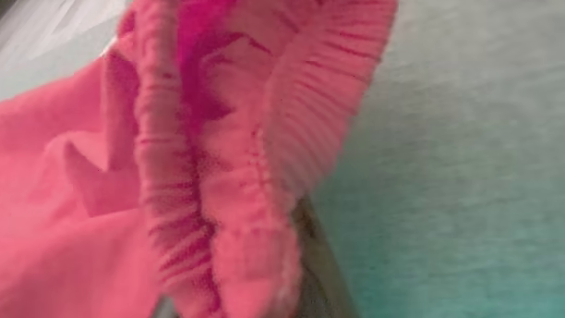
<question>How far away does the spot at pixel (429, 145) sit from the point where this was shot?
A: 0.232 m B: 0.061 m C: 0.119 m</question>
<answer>C</answer>
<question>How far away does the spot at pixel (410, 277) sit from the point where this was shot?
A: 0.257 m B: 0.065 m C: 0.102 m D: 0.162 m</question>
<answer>C</answer>
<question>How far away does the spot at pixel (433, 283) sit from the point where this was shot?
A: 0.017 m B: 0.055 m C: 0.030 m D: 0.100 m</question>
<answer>D</answer>
